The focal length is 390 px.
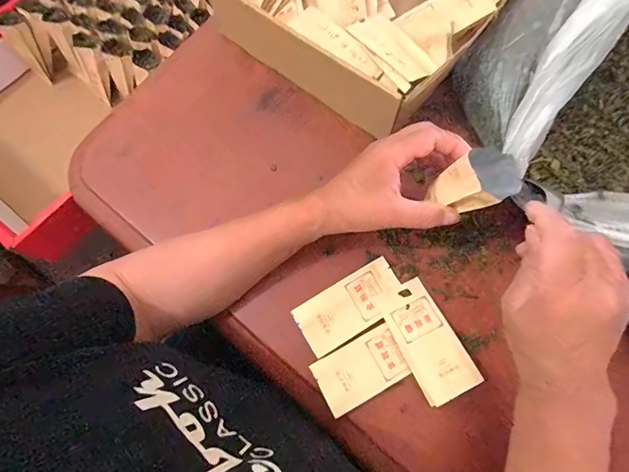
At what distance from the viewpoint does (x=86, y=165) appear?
45.4 centimetres

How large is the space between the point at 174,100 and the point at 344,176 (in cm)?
26.1

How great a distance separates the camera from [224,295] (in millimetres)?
358

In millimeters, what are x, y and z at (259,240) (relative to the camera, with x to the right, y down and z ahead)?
(-50, 4, 347)

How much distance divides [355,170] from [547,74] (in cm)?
18.8

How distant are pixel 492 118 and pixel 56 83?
0.678 metres

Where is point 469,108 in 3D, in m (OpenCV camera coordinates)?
(0.165, -0.135, 0.421)

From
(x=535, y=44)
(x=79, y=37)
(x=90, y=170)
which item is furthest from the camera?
(x=79, y=37)

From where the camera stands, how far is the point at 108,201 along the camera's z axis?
454 mm

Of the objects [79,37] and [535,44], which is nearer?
[535,44]

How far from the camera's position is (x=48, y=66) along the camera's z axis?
2.208ft

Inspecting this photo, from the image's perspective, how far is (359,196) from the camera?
0.330 meters

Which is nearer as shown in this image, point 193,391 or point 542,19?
point 193,391

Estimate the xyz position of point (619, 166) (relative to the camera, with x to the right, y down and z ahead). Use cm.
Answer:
(30.1, -6.8, 39.5)

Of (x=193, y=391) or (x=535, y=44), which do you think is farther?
(x=535, y=44)

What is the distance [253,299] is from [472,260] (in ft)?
0.755

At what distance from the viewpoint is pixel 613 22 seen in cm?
33.7

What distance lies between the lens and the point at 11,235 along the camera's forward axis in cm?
48.0

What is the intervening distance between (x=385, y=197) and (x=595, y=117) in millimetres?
246

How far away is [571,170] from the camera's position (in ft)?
1.216

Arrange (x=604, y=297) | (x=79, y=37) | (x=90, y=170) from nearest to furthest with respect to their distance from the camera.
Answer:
1. (x=604, y=297)
2. (x=90, y=170)
3. (x=79, y=37)

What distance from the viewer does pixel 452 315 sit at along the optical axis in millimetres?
387

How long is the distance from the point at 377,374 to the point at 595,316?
0.184 metres
